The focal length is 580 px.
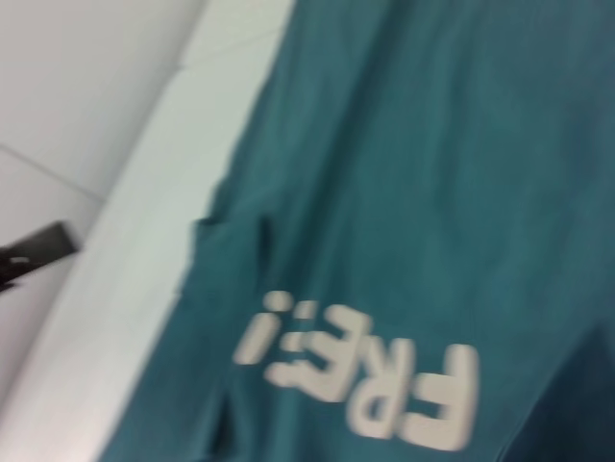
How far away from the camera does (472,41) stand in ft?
1.203

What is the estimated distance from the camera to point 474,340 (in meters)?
0.272

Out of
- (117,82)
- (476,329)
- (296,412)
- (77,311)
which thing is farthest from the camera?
(117,82)

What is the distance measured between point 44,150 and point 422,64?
0.558 metres

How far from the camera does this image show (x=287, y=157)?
46.5 centimetres

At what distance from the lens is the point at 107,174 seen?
80.9 centimetres

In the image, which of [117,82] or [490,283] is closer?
[490,283]

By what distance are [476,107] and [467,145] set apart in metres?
0.026

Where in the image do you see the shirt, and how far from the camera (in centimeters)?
[432,144], 35.0 centimeters

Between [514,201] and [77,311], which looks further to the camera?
[77,311]

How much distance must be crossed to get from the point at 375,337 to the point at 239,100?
359mm

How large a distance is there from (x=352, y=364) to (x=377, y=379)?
0.021m

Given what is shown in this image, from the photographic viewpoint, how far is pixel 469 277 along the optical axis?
0.290m

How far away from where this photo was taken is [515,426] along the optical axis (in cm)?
23.6

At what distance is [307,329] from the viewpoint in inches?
14.07

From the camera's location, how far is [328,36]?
510 millimetres

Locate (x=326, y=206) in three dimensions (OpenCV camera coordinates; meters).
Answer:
(0.009, -0.019, 0.401)

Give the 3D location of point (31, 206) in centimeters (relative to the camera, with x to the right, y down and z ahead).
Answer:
(-36.4, -3.5, 76.0)
